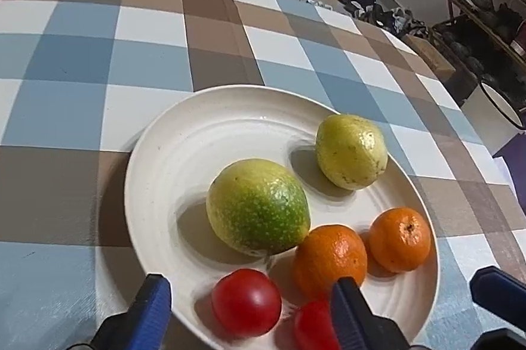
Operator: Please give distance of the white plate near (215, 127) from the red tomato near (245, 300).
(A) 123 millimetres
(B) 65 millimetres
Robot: (A)
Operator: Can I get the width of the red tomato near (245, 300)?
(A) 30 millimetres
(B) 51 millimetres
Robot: (A)
